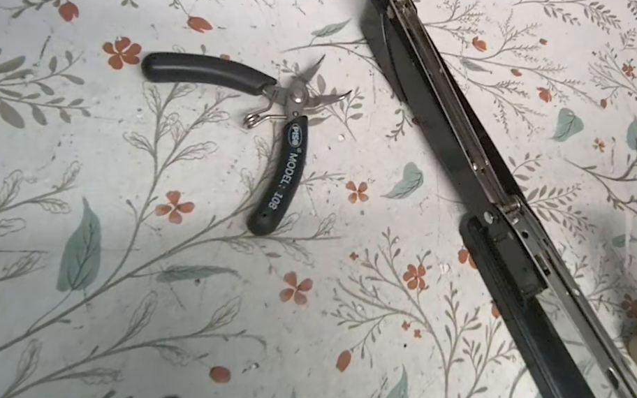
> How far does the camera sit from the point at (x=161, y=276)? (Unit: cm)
21.5 centimeters.
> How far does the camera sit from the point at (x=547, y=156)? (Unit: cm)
27.7 centimeters.
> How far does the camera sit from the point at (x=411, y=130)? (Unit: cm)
26.3 centimeters.
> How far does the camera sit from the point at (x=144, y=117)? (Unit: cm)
23.8 centimeters.
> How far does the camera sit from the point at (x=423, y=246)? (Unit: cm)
24.0 centimeters.
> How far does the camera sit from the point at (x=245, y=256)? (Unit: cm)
22.3 centimeters.
